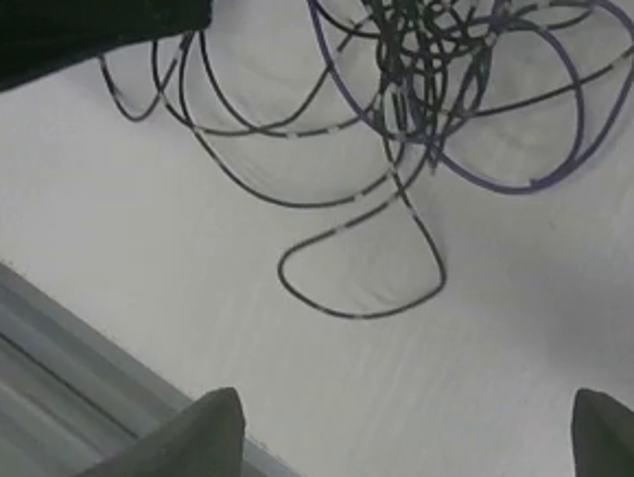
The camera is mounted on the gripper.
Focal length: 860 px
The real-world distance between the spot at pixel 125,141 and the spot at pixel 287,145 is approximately 59 mm.
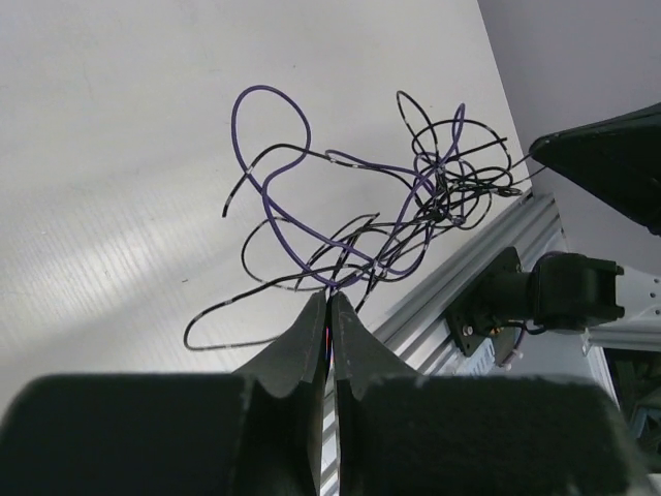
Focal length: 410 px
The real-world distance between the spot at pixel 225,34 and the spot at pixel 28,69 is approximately 150 mm.
